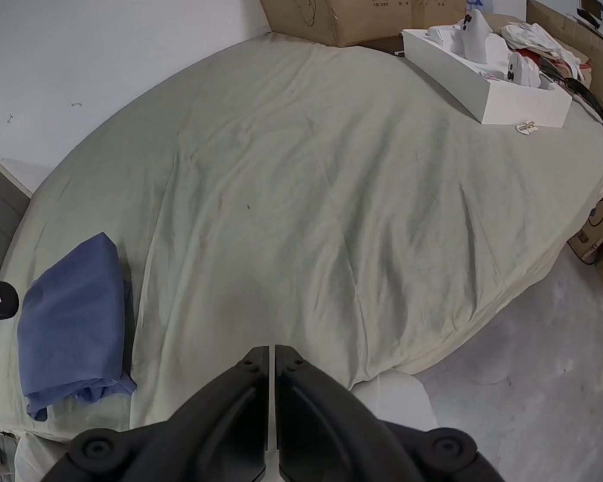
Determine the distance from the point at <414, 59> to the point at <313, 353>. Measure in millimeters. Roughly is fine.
535 mm.

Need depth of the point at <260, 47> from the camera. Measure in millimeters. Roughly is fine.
656 mm.

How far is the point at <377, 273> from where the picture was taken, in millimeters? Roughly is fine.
187 mm.

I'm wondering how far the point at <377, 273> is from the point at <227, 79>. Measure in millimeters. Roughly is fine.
593 mm.

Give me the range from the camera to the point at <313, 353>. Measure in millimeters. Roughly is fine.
165 mm.

